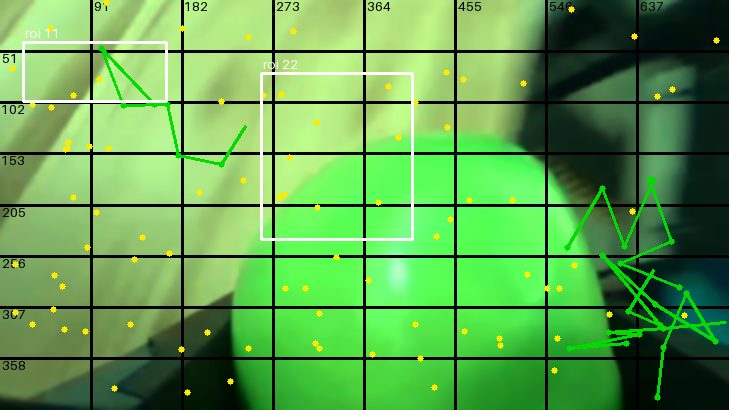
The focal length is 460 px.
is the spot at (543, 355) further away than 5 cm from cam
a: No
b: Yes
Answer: b
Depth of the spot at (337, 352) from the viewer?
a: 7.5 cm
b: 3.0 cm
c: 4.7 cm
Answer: a
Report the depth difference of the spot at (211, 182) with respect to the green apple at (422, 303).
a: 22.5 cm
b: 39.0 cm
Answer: a
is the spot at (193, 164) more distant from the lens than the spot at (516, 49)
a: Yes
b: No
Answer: b
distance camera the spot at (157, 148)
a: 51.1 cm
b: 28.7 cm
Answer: b
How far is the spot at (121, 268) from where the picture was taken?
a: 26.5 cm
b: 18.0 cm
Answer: a
